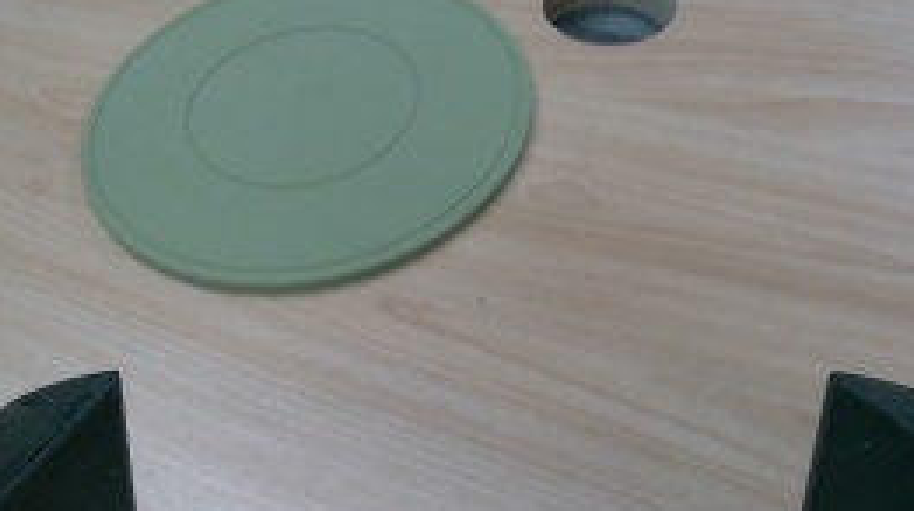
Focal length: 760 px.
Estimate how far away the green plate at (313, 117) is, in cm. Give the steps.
Actual span ≈ 15.9 cm
Opposite edges: (89, 131), (527, 131)
Span in the image = 527 − 89 = 438 px
Distance = focal length × actual span ÷ span in the image = 760 × 15.9 ÷ 438 = 27.6 cm
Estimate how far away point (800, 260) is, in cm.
21.9
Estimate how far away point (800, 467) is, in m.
0.187
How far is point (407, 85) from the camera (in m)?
0.274
